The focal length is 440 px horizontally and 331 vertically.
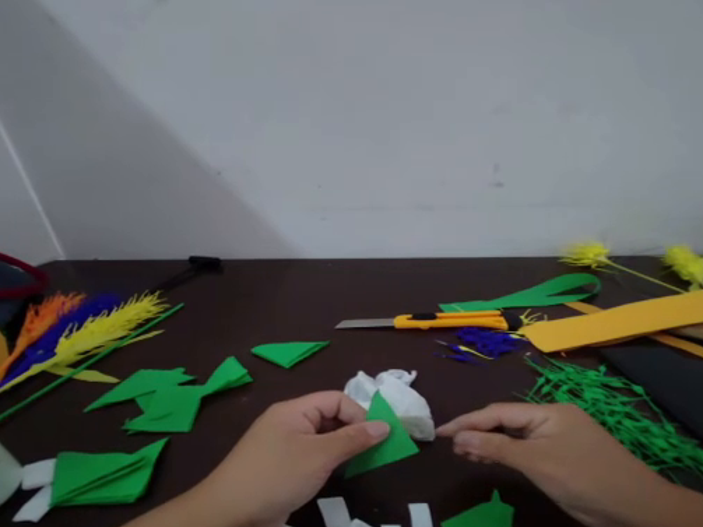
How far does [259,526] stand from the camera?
0.604ft

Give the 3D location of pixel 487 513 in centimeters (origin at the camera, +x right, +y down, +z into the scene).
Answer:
(8.8, 21.1, 24.6)

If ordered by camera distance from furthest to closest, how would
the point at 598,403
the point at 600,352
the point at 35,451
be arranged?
1. the point at 600,352
2. the point at 598,403
3. the point at 35,451

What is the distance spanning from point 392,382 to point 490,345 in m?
0.143

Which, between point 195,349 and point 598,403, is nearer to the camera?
point 598,403

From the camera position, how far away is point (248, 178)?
771 millimetres

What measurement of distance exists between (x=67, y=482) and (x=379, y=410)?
0.238 m

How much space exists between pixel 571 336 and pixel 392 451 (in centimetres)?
33.3

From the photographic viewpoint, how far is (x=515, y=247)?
764 mm

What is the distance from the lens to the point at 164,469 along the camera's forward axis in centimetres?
29.0

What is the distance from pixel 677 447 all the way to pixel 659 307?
0.933ft

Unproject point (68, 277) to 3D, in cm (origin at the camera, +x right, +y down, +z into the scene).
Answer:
(-54.1, 3.7, 83.5)

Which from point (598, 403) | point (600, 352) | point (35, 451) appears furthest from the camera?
point (600, 352)

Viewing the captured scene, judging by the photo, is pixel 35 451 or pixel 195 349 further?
pixel 195 349

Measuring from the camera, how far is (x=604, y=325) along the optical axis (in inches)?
19.80

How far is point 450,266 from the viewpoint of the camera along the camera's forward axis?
30.24 inches

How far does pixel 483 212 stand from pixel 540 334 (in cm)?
34.1

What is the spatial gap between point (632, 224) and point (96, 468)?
0.845 metres

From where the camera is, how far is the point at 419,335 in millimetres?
498

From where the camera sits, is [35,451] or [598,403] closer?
[35,451]

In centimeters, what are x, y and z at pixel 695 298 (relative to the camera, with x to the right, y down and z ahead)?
(42.1, 5.8, 54.4)

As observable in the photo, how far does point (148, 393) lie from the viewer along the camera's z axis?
0.386m

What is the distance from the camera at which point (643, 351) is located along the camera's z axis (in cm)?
44.9
